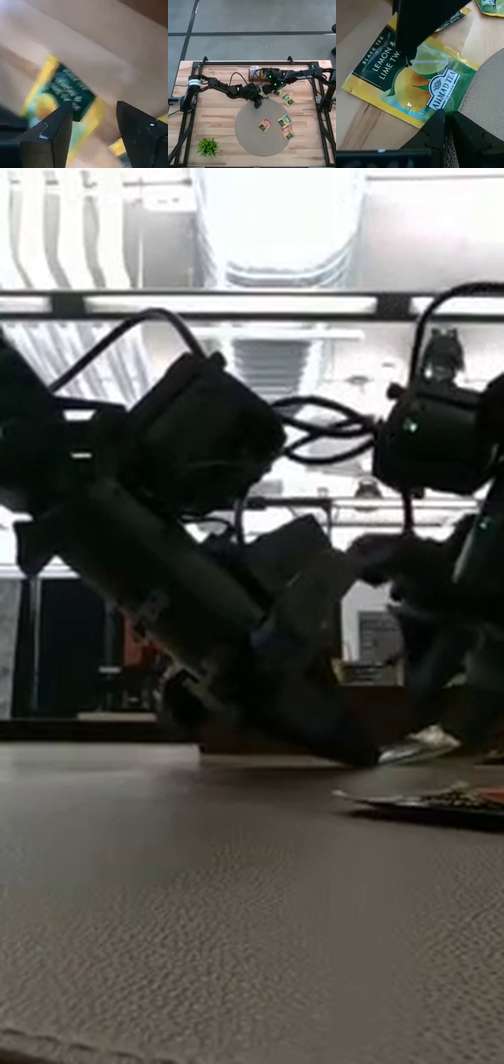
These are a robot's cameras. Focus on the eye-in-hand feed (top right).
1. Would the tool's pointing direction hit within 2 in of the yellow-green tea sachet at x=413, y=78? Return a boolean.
True
